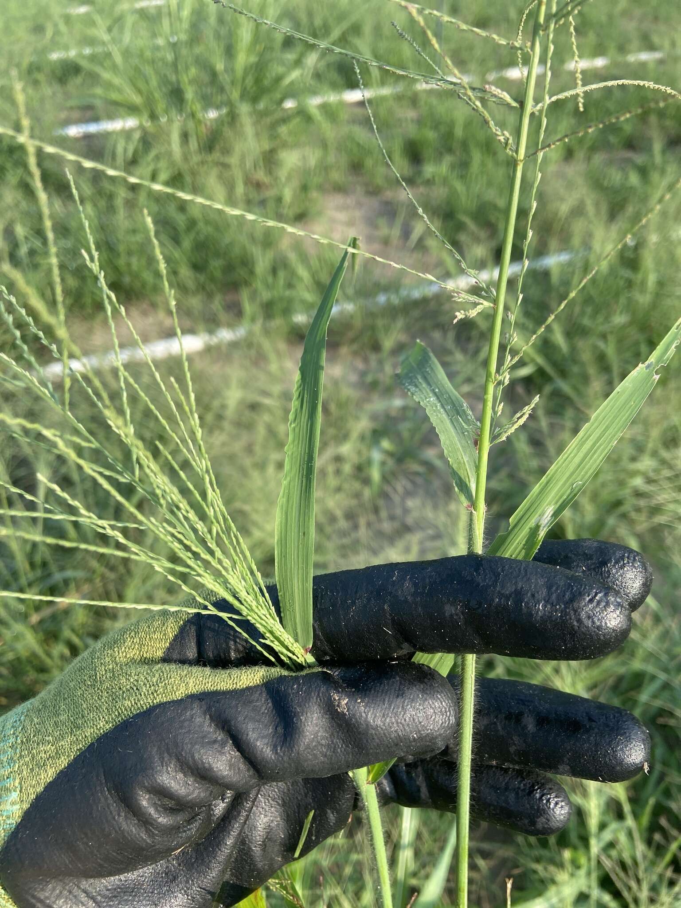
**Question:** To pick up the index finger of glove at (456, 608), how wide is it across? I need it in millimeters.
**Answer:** 20 millimeters

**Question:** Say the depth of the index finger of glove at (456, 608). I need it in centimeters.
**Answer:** 18.6 centimeters

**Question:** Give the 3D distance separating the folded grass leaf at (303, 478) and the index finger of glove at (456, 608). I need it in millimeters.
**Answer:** 41 millimeters

